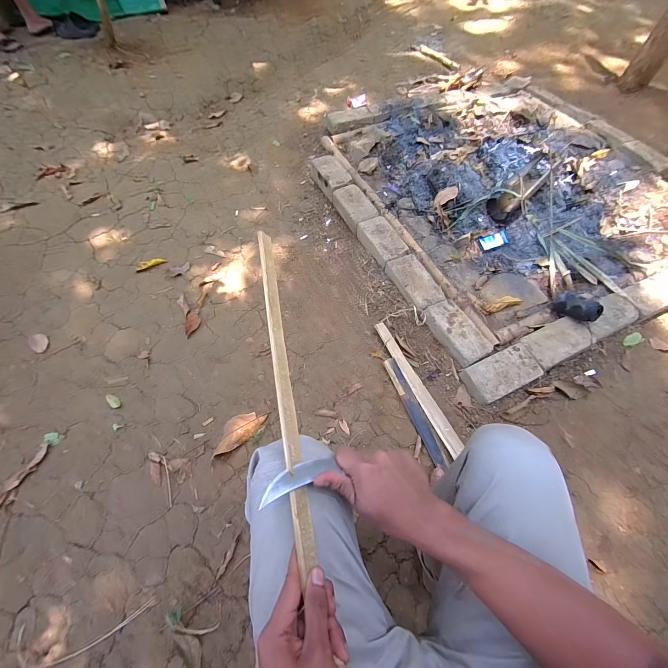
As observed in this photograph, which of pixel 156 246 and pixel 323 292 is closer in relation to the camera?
pixel 323 292

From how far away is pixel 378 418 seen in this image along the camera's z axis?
2.805ft

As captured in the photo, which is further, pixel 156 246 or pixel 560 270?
pixel 156 246

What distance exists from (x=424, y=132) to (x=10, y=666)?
2202 mm

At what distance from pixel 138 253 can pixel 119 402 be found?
0.609m

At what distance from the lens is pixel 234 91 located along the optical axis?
1.919m

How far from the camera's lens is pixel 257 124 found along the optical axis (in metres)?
1.681

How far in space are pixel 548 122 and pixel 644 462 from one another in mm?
1652

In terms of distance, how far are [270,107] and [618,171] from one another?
5.749 ft

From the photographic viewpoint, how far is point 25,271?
3.785 feet

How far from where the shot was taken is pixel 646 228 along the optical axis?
127.1cm

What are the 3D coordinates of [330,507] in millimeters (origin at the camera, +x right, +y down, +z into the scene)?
(-4, 208, 376)

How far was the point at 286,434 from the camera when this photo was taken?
375mm

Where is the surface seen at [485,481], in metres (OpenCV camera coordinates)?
(0.187, 0.182, 0.387)

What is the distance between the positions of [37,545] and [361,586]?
0.832 meters

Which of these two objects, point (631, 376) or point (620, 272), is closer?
point (631, 376)

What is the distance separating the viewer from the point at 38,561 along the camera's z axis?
2.361 feet

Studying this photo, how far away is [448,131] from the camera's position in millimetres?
1570

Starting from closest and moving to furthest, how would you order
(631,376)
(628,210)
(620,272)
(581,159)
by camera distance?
(631,376) < (620,272) < (628,210) < (581,159)

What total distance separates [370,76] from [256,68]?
75.9 cm

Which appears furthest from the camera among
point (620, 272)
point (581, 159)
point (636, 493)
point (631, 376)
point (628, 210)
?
point (581, 159)

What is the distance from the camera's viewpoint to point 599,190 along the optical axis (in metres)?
1.395

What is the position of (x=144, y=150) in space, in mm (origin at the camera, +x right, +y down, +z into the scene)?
(-944, -912, 1564)
